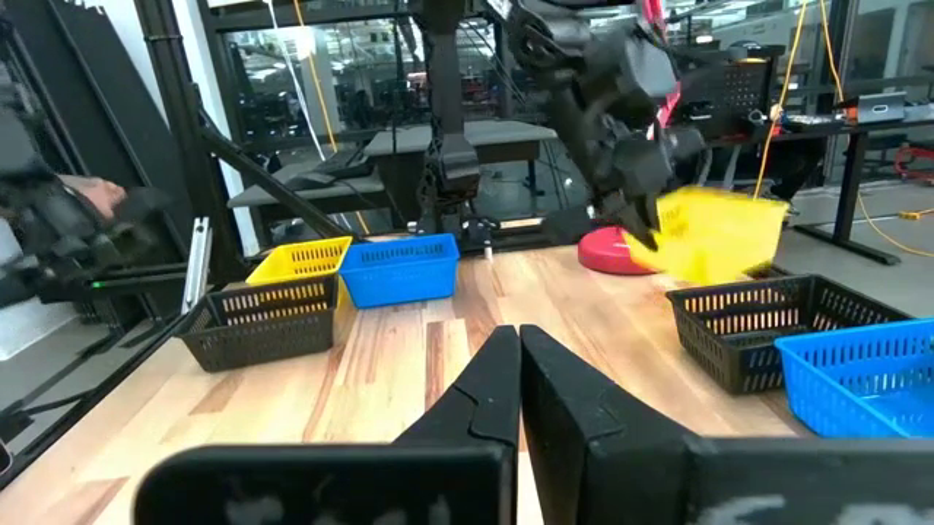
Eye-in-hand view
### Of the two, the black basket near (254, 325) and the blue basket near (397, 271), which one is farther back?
The blue basket

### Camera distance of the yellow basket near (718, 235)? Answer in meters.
0.519m

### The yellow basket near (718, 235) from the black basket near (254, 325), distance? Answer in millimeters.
496mm

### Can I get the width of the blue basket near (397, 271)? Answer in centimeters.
13.6cm

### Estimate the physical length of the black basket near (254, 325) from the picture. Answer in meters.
0.144m

